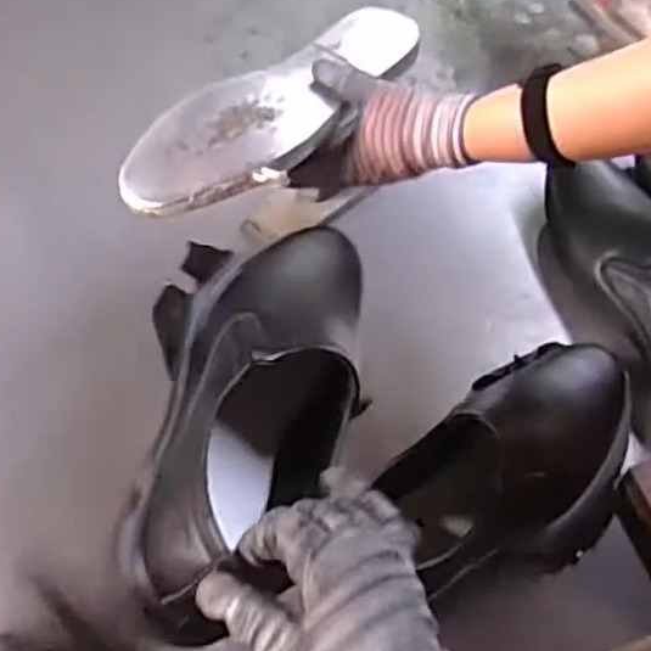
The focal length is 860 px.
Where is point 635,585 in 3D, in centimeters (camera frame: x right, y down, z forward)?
(23.6, 19.8, 64.5)

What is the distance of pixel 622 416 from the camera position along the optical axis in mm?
687

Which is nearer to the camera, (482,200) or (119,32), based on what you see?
(482,200)

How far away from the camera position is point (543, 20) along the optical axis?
3.322 feet

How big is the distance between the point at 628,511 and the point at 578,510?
0.046 m

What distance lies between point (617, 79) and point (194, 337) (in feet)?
1.062

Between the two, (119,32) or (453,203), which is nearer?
(453,203)

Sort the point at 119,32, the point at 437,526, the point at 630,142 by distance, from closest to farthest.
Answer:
the point at 630,142 → the point at 437,526 → the point at 119,32

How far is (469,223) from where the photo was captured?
0.851 metres

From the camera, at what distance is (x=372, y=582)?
38.2 cm

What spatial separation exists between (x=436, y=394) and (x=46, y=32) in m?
0.603

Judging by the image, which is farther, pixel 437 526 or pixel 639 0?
pixel 639 0

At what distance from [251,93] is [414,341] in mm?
269

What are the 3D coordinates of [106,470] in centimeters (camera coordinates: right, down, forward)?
(-16.3, 10.8, 64.8)

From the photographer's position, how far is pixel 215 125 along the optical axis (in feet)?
2.046

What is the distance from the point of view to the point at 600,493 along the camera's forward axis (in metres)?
0.673

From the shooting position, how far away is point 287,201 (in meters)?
0.822

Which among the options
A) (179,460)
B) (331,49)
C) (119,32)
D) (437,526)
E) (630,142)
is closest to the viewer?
(179,460)

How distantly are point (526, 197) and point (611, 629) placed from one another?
1.361 feet

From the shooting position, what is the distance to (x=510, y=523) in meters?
0.632

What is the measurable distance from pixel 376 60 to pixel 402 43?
3.2 cm

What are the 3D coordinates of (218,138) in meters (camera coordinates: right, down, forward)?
(-0.076, -0.134, 0.618)

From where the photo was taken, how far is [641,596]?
640 millimetres
